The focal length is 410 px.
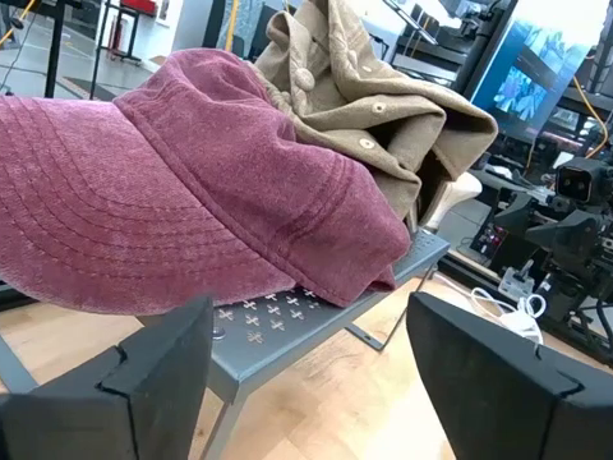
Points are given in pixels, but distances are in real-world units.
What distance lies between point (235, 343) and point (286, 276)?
44 millimetres

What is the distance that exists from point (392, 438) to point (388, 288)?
16.8cm

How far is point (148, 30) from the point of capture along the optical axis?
5993 mm

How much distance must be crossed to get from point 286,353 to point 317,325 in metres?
0.025

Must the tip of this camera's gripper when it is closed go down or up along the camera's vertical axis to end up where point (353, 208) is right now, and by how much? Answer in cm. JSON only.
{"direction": "up", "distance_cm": 2.9}

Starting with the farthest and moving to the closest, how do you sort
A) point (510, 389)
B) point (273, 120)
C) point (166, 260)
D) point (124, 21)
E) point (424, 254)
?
point (124, 21)
point (424, 254)
point (273, 120)
point (166, 260)
point (510, 389)

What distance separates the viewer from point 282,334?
163 mm

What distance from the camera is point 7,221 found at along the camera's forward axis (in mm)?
116

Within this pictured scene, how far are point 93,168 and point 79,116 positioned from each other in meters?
0.027

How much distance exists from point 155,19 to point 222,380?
696.8 cm

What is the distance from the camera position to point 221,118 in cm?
16.7

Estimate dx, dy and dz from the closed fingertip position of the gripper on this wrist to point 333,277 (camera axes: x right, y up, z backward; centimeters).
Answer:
(1.2, -0.2, -8.5)

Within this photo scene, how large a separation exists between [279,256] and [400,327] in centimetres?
37.1

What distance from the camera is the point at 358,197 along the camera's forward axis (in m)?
0.185

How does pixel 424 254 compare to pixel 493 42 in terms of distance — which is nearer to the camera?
pixel 424 254

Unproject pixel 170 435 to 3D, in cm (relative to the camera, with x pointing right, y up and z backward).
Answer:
(-2.5, -3.7, -7.3)

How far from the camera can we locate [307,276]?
188 millimetres

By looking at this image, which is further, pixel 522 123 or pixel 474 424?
pixel 522 123

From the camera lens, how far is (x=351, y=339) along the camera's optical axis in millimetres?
444

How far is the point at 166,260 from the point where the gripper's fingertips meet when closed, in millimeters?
61

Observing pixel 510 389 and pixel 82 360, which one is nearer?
pixel 510 389

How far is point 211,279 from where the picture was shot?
6.11 inches

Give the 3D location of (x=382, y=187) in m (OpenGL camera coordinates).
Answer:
(0.044, 0.025, -0.247)

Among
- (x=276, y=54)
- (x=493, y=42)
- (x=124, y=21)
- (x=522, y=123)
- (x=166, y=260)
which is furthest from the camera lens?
(x=124, y=21)

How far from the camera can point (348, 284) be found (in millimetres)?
199

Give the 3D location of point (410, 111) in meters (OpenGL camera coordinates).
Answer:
(0.060, 0.069, -0.249)

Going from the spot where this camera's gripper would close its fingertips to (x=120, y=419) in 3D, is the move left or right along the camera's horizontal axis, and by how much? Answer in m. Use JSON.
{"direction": "left", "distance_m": 0.026}
